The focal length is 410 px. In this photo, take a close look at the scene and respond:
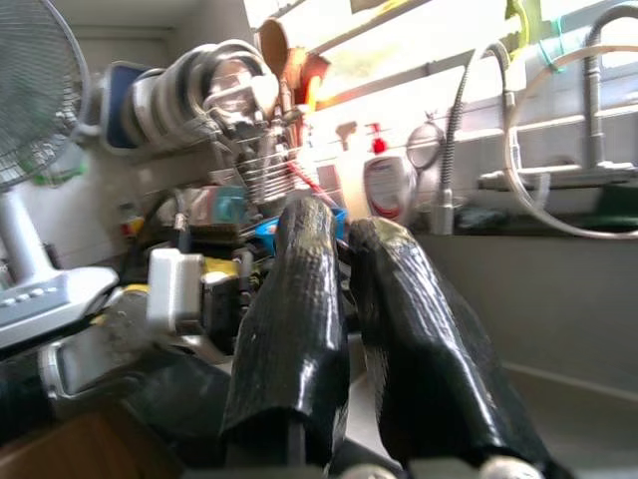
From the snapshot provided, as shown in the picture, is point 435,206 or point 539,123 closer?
point 435,206

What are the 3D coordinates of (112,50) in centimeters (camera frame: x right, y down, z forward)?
(-50.0, -44.6, 95.8)

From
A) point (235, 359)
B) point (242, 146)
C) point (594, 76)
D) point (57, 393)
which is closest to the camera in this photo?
point (235, 359)

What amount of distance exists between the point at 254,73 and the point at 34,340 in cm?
54.0

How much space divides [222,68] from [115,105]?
37.5cm

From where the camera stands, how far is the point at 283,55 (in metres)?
0.693

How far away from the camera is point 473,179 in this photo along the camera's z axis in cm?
58.4

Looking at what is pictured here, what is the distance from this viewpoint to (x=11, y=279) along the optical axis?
1.986 feet

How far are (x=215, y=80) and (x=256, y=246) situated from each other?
313 millimetres

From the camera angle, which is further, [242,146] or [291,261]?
[242,146]

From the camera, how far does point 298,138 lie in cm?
71.6

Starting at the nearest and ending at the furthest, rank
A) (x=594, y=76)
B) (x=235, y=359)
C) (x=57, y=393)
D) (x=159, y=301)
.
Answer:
(x=235, y=359) → (x=159, y=301) → (x=57, y=393) → (x=594, y=76)

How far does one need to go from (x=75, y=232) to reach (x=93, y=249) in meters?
0.060

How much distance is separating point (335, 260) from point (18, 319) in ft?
1.995

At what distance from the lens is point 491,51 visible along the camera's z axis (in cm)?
50.9

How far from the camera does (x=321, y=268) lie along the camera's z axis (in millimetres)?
69

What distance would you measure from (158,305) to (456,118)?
1.188 feet

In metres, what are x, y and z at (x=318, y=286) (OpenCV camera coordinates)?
(0.000, 0.008, 0.065)

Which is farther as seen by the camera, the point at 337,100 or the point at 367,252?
the point at 337,100

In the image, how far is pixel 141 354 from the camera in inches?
11.39

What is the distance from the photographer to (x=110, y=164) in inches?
40.13

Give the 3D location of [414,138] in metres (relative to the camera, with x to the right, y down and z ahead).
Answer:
(0.152, -0.154, 0.636)

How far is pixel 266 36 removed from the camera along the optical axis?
2.246 ft
